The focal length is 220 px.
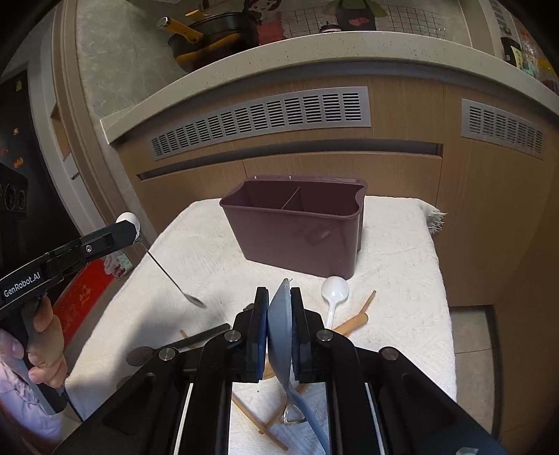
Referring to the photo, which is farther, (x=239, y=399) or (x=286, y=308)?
(x=239, y=399)

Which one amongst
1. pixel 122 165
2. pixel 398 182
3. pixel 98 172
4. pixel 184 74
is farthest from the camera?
pixel 184 74

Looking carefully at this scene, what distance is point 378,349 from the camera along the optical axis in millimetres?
188

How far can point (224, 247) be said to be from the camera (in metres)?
0.380

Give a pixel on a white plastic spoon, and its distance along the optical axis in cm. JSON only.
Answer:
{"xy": [334, 294], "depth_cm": 24.3}

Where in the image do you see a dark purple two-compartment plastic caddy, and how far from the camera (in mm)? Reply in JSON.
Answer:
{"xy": [297, 238], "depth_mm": 258}

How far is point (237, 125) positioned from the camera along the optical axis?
1.363 ft

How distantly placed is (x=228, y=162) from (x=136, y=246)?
1.712 ft

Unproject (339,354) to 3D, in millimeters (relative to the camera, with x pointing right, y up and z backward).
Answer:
(22, -42, -66)

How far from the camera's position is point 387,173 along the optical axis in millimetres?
380

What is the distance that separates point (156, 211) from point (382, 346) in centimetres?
79.1

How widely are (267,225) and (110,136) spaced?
27.02 inches

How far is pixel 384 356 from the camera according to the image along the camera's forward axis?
0.063 metres

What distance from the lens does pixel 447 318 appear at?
18.5 cm

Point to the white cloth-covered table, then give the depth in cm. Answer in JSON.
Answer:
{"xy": [384, 245], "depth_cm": 30.3}

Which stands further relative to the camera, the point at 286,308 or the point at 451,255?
the point at 451,255

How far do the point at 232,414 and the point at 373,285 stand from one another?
0.745ft

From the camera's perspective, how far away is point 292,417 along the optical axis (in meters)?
0.152

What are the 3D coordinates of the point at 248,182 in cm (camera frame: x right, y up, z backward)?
(-4.7, 8.7, -33.2)

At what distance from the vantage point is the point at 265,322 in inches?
3.64

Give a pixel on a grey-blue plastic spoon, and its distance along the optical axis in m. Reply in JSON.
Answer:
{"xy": [280, 326], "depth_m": 0.089}
